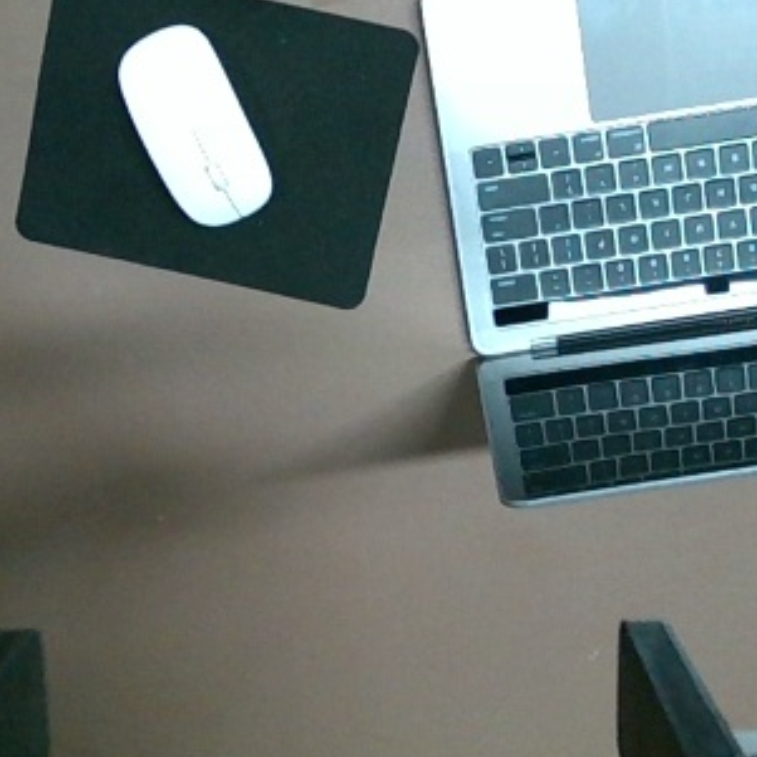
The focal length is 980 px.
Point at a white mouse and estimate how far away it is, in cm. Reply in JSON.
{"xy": [179, 94], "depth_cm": 52.8}
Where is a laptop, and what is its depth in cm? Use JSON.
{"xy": [718, 144], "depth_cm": 54.3}
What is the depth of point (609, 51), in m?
0.54
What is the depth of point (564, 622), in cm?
59.8
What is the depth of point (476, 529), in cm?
58.9
